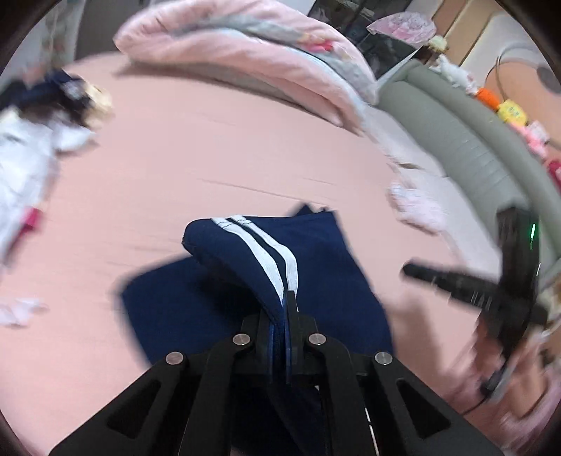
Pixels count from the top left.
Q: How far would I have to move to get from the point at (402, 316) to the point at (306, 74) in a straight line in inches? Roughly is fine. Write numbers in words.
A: Twenty-five inches
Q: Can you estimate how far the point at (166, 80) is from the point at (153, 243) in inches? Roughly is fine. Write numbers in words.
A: Twenty inches
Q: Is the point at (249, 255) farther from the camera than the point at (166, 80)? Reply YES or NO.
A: NO
